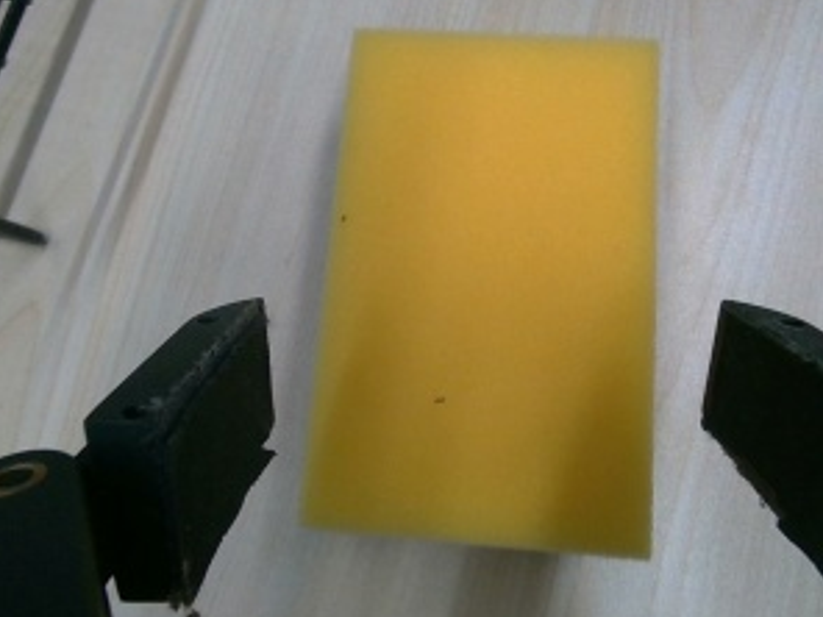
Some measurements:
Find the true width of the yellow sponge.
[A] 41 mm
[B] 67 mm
B
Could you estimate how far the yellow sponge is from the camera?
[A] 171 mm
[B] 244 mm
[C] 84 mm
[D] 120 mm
D
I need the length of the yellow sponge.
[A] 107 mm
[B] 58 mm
A
